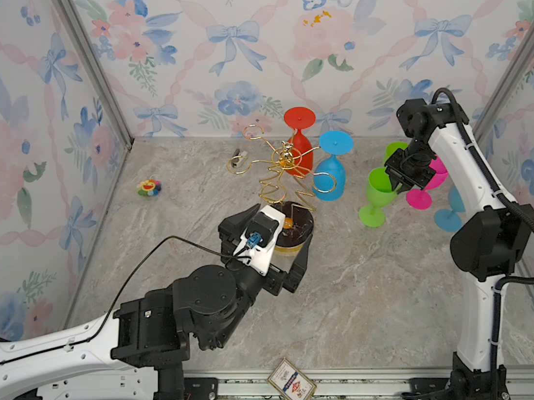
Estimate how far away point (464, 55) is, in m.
1.03
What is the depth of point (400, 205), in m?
1.07
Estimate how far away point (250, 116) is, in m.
1.20
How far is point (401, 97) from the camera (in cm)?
114.0
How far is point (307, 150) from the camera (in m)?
0.80
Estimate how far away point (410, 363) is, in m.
0.80
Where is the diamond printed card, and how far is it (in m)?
(286, 377), 0.765 m
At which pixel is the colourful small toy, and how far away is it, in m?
(149, 188), 1.089 m
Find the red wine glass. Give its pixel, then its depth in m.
(298, 118), 0.860 m
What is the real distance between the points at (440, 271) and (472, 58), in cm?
61.0
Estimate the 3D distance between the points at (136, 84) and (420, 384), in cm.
107.8
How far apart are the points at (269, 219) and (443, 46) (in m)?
0.84
